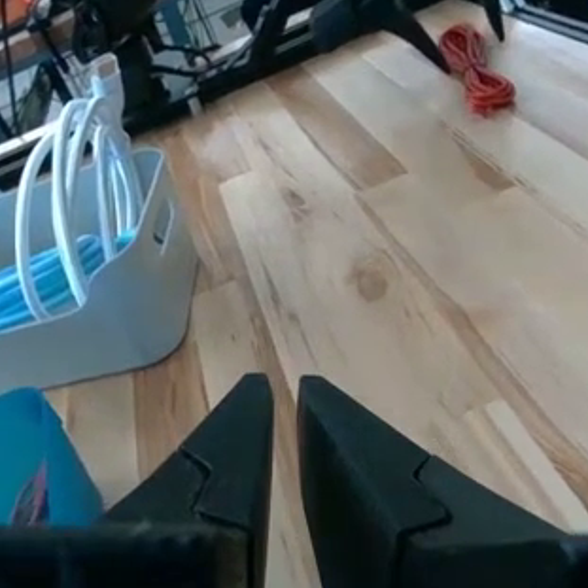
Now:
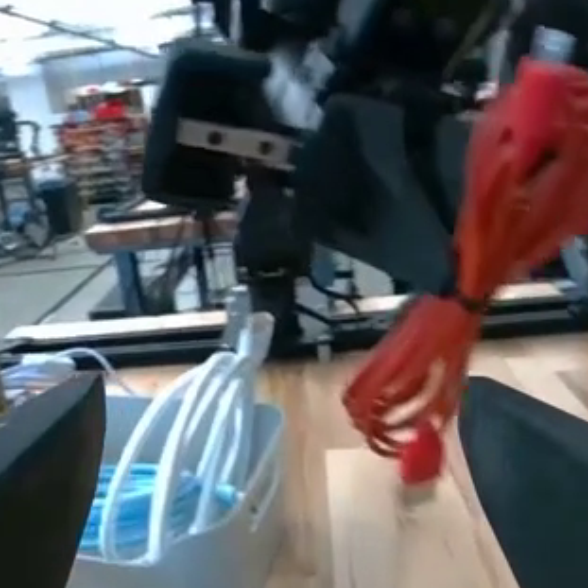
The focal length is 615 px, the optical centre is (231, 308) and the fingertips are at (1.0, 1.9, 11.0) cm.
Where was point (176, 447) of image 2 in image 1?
[61, 198]
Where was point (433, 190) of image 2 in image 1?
out of view
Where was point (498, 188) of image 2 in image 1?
out of view
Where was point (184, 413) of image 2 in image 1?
[57, 164]
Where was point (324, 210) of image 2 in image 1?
out of view
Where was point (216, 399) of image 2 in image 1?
[85, 146]
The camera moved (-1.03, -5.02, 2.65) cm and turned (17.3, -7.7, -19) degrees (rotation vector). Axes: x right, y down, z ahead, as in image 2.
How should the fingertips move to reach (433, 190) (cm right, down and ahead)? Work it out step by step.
Same point in image 1: out of view, so can't triangulate
Depth by eye ≈ 22.1 cm
Right of the camera = (x - centre x) · depth / focal length = (433 - 231) · 22.1 / 615 = 7.3 cm
Down from the camera = (y - centre y) · depth / focal length = (190 - 308) · 22.1 / 615 = -4.2 cm
Offset = (right, down, depth) - fingertips = (7.3, -4.2, 22.1) - (1.0, 1.9, 11.0) = (6.3, -6.1, 11.1) cm
Between the fingers? no
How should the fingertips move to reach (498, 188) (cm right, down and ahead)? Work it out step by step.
Same point in image 1: out of view, so can't triangulate
Depth by eye ≈ 15.5 cm
Right of the camera = (x - centre x) · depth / focal length = (498 - 231) · 15.5 / 615 = 6.7 cm
Down from the camera = (y - centre y) · depth / focal length = (188 - 308) · 15.5 / 615 = -3.0 cm
Offset = (right, down, depth) - fingertips = (6.7, -3.0, 15.5) - (1.0, 1.9, 11.0) = (5.7, -4.9, 4.5) cm
Between the fingers? no
